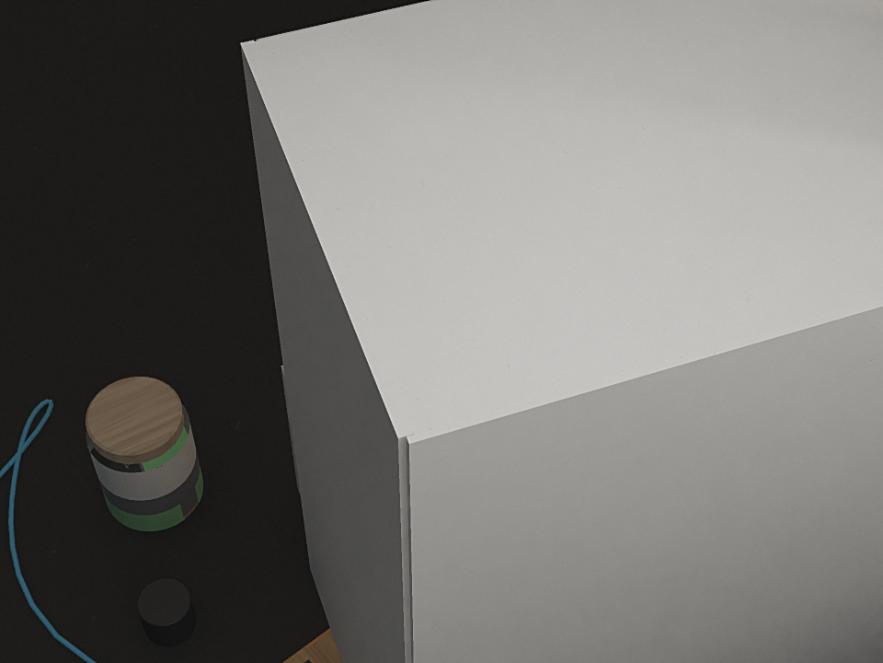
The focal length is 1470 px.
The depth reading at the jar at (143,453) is 104.7 cm.
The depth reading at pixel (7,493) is 115.1 cm.
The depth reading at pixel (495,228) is 63.2 cm.
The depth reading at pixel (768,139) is 66.6 cm.
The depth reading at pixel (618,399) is 59.2 cm.
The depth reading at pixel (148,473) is 106.2 cm.
